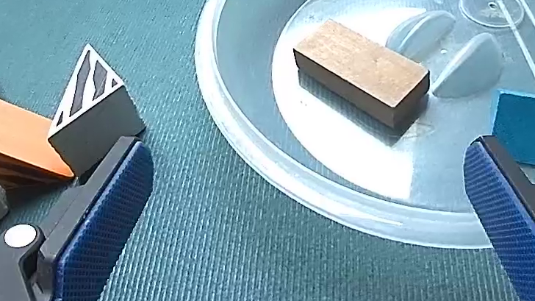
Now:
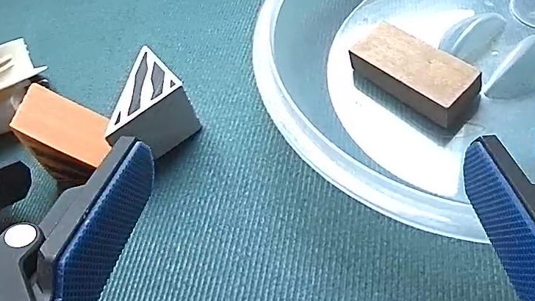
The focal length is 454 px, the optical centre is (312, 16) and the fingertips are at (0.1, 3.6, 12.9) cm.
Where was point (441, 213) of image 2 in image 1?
[389, 217]
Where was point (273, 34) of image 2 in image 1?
[216, 31]
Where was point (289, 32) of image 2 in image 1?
[233, 29]
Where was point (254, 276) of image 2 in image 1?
[200, 280]
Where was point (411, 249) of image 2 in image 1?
[359, 252]
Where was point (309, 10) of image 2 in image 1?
[255, 7]
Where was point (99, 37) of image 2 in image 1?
[45, 34]
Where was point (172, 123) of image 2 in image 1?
[115, 124]
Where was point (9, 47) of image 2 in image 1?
out of view
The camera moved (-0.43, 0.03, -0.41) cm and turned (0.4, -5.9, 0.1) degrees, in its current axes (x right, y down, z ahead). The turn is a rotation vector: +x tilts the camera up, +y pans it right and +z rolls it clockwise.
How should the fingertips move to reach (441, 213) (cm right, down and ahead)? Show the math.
In image 1: (389, 217)
Lens distortion: too large to triangulate
Depth: about 12.0 cm
Right of the camera: about 3.8 cm
Down from the camera: about 5.8 cm
From the fingertips = (right, down, depth) - fingertips = (3.8, 5.8, 12.0) - (0.1, 3.6, 12.9) = (3.7, 2.2, -0.9) cm
Is that point where the fingertips would close? maybe
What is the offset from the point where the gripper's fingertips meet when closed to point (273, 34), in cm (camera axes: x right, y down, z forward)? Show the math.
In image 1: (216, 31)
Lens distortion: small
With the camera's turn undone = (216, 31) rotated by (-0.4, 5.9, -0.1) degrees = (264, 34)
Shift in x = 264 - 273 = -9 px, too small to triangulate
Depth: about 20.5 cm
Right of the camera = (x - centre x) * depth / focal length = (273 - 312) * 20.5 / 454 = -1.8 cm
Down from the camera = (y - centre y) * depth / focal length = (34 - 16) * 20.5 / 454 = 0.8 cm
From the fingertips = (right, down, depth) - fingertips = (-1.8, 0.8, 20.5) - (0.1, 3.6, 12.9) = (-1.9, -2.8, 7.6) cm
Is that point where the fingertips would close? no
